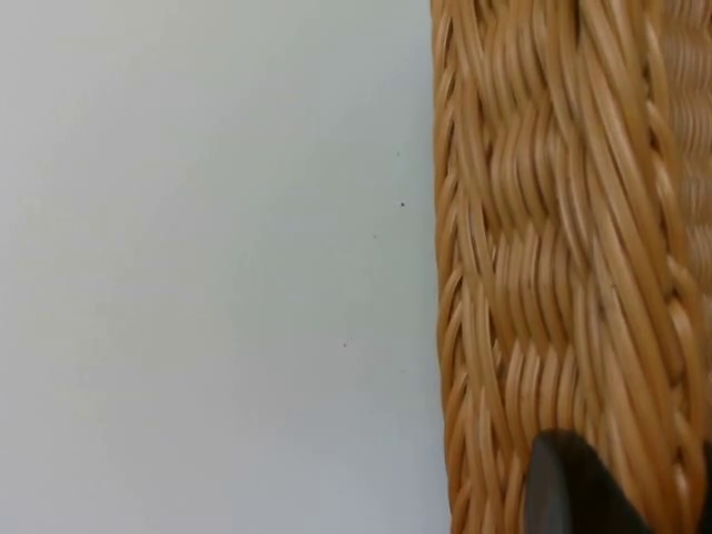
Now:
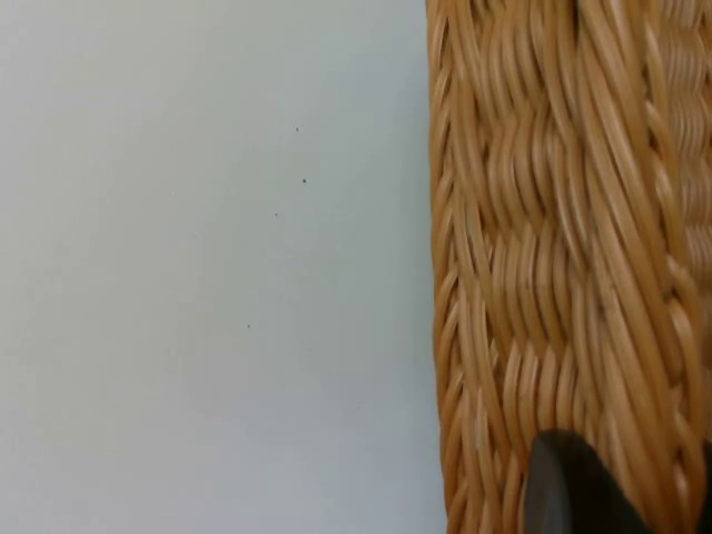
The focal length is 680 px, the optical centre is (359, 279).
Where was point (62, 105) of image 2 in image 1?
[181, 128]
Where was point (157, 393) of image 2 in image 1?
[255, 404]
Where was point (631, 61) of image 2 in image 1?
moved
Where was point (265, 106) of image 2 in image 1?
[364, 131]
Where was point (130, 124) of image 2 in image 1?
[241, 147]
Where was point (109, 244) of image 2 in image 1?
[217, 260]
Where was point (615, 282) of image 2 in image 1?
moved
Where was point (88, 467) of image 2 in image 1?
[190, 473]
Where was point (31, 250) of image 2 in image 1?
[148, 264]
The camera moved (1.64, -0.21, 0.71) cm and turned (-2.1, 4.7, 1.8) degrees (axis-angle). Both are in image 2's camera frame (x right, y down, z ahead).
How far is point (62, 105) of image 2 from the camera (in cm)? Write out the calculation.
Match in image 1: (181, 128)
Lens distortion: small
Without the rotation = (181, 128) rotated by (2.1, -4.7, -1.8) degrees = (113, 104)
Disparity in x = 113 − 62 = 51 px
Pixels from centre = 113 − 359 = -246 px
Depth = (focal length × move right − pixels from centre × move ahead) ÷ disparity = (680 × 1.64 − (-246) × 0.71) ÷ 51 = (1115.2 − (-174.66)) ÷ 51 = 1289.86 ÷ 51 = 25.3 cm
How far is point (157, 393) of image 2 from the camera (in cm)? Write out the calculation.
Match in image 1: (255, 404)
Lens distortion: small
Without the rotation = (255, 404) rotated by (2.1, -4.7, -1.8) degrees = (202, 384)
Disparity in x = 202 − 157 = 45 px
Pixels from centre = 202 − 359 = -157 px
Depth = (focal length × move right − pixels from centre × move ahead) ÷ disparity = (680 × 1.64 − (-157) × 0.71) ÷ 45 = (1115.2 − (-111.47)) ÷ 45 = 1226.67 ÷ 45 = 27.3 cm
